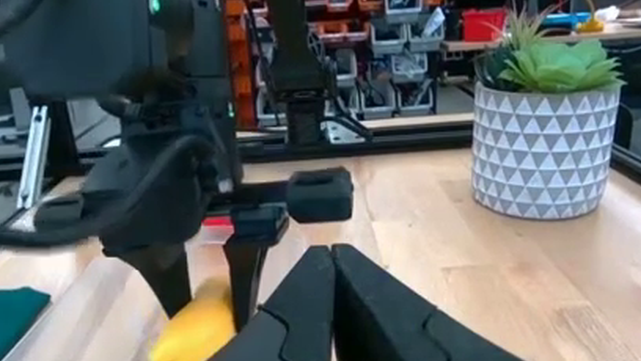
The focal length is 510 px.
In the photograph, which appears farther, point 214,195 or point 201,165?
point 214,195

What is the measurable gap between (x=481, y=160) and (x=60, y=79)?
439 mm

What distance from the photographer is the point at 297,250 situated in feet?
1.613

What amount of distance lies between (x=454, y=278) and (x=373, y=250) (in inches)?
3.25

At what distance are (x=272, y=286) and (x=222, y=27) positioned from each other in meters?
0.232

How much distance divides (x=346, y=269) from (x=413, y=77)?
230.2 centimetres

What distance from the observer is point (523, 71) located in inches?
19.47

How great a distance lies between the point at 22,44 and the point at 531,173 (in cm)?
44.7

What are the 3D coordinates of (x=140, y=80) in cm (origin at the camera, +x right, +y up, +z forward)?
(-7.2, 4.0, 19.7)

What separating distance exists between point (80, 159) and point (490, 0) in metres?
3.729

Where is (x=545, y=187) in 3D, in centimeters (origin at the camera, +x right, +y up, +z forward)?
(21.4, -0.7, 50.4)

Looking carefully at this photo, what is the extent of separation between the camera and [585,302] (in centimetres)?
39.1

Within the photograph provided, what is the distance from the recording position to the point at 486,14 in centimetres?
240.2

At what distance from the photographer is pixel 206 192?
23.8 cm

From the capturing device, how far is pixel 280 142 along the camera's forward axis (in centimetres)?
76.4

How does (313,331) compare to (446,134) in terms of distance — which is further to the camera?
(446,134)

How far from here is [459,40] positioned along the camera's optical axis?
94.50 inches

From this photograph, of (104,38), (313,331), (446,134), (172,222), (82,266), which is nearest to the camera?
(313,331)

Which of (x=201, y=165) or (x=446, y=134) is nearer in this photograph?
(x=201, y=165)

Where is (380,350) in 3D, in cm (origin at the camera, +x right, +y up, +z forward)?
(0.8, -2.3, 6.9)

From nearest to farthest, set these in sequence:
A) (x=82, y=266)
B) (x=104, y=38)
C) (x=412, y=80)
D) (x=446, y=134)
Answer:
(x=104, y=38), (x=82, y=266), (x=446, y=134), (x=412, y=80)

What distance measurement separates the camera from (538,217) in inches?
20.35

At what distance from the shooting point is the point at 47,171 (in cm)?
70.2
